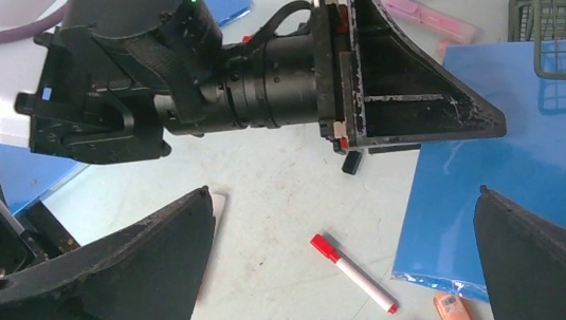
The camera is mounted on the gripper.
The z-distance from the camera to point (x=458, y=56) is 0.292 m.
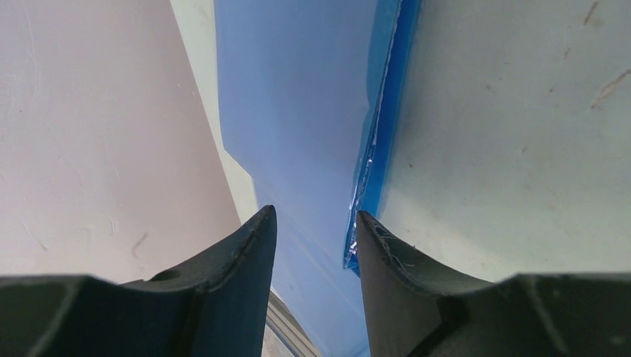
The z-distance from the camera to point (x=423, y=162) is 0.141 m.
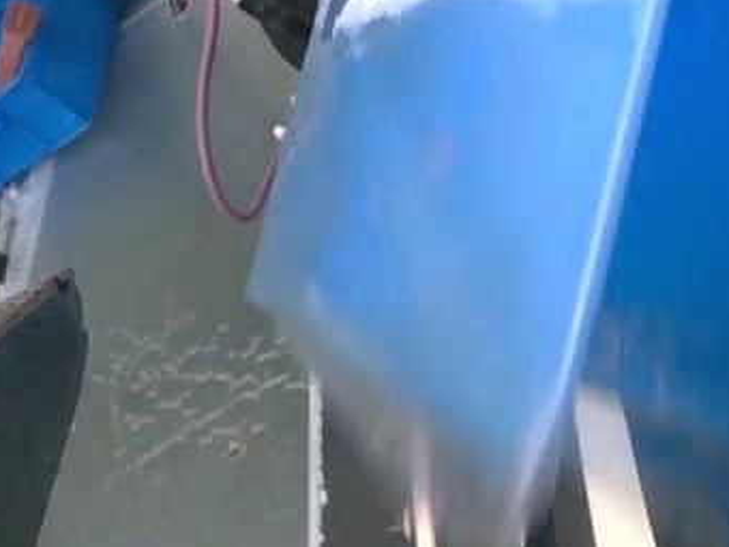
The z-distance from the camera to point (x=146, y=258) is 0.734 m.
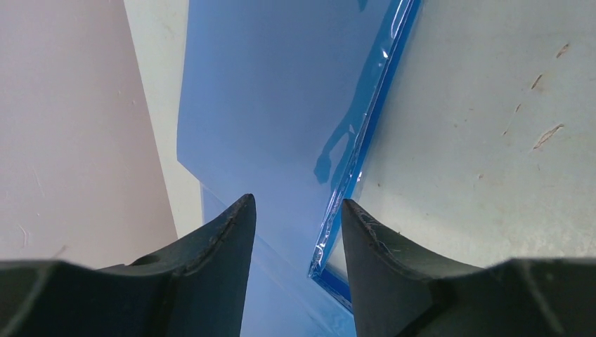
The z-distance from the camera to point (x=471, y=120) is 0.124 m.
